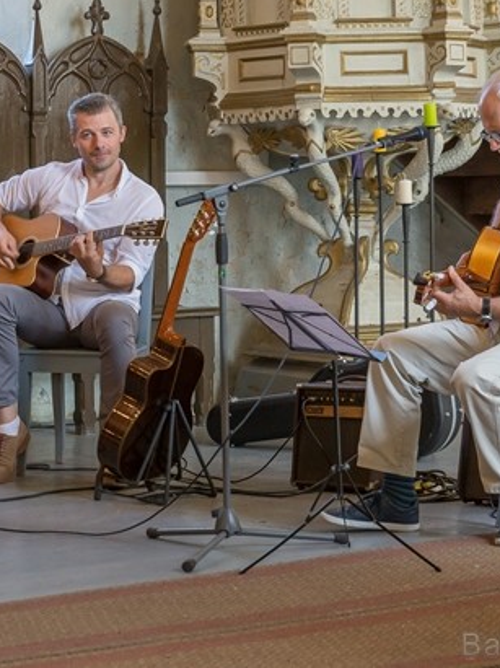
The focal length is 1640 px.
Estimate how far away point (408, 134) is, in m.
4.785
